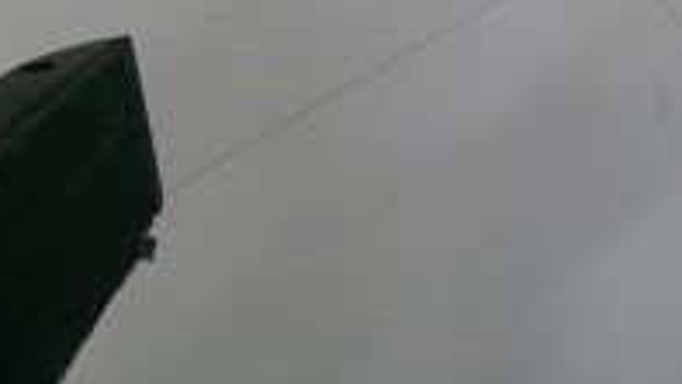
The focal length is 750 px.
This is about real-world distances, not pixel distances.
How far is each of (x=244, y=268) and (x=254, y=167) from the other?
0.02 m

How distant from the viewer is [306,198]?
0.18 m

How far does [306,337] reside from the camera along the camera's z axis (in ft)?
0.57

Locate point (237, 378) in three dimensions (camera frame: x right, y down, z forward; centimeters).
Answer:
(-2.1, 4.0, 17.2)

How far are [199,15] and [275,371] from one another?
9.3cm

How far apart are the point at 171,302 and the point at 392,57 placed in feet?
0.26

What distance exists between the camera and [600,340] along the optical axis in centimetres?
16.6

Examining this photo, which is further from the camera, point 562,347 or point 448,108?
point 448,108

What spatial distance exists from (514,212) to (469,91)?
1.31 inches

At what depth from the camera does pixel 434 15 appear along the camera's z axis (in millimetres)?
195

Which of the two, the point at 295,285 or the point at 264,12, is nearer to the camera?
the point at 295,285

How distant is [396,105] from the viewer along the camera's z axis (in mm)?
188

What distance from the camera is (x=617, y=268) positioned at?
6.69 inches

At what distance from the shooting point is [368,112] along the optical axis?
188mm

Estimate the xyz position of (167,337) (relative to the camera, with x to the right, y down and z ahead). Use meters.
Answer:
(-0.037, 0.032, 0.176)

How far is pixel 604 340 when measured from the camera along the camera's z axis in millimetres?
166

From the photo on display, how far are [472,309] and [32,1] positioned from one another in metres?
0.14

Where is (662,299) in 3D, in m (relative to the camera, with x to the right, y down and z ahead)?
(0.075, 0.025, 0.167)

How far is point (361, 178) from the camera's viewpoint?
18.3 cm

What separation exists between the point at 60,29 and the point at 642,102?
15.0 cm
